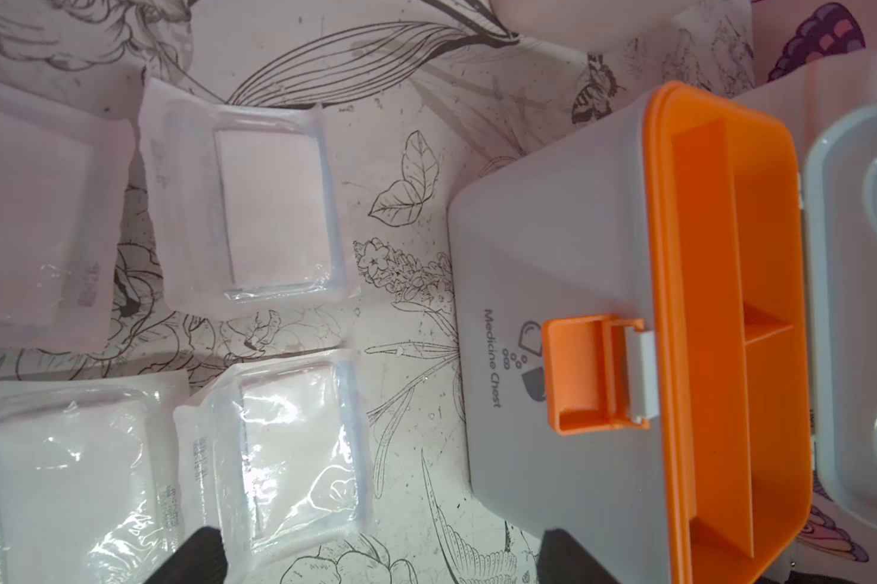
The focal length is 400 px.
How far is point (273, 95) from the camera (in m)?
0.21
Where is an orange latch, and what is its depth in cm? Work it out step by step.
Position in the image: (584, 343)
Opposite edges: (591, 316), (599, 430)
Size in the image = √((599 − 591)² + (430 − 316)²) = 114 px
Physical size ≈ 4.6 cm
Depth = focal length × physical size / size in the image = 400 × 4.6 / 114 = 16.1 cm
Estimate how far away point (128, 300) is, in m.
0.18
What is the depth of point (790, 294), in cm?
23.3
